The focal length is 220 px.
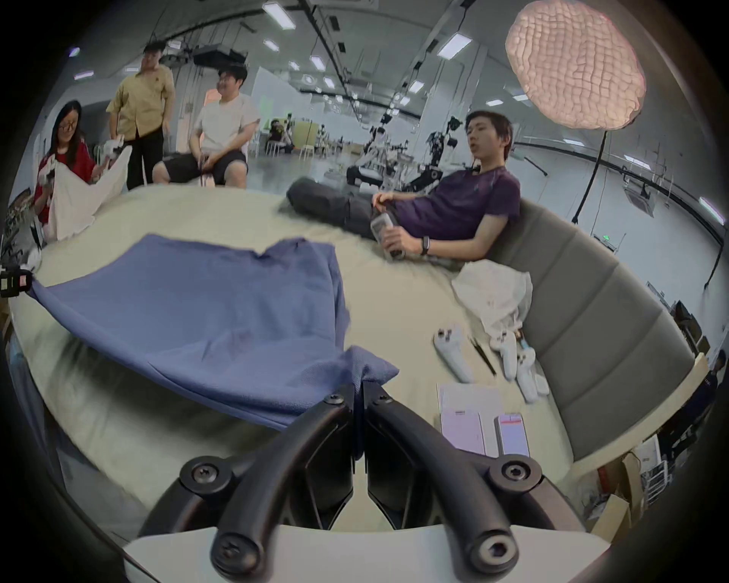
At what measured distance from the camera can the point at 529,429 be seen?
0.963 ft

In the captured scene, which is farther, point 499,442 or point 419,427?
point 499,442

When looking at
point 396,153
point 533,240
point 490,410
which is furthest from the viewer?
point 396,153

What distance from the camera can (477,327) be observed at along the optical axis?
1.664 feet

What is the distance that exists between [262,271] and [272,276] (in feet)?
0.088

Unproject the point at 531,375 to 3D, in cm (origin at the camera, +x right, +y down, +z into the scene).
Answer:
(39.1, 19.4, 38.2)

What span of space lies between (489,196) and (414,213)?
0.281m

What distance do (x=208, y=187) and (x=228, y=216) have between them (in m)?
0.490

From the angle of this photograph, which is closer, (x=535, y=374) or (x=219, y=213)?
(x=535, y=374)

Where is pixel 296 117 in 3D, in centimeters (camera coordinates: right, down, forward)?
(-208.4, -531.4, 495.5)

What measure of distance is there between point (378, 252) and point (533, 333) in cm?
53.8

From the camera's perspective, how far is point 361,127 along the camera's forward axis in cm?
525.4

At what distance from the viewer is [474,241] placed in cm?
64.8

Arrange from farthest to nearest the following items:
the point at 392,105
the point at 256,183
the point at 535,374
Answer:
1. the point at 392,105
2. the point at 256,183
3. the point at 535,374

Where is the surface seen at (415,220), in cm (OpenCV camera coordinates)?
(18.1, -25.5, 72.9)

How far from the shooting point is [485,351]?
1.475 ft

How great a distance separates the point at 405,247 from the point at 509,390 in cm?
47.7

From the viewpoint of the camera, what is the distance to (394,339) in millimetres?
408

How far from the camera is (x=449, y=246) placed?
2.135 ft

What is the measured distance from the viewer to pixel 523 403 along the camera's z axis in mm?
346

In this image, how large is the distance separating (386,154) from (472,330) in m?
4.024

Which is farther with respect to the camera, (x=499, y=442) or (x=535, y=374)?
(x=535, y=374)

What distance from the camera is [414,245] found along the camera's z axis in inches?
25.21
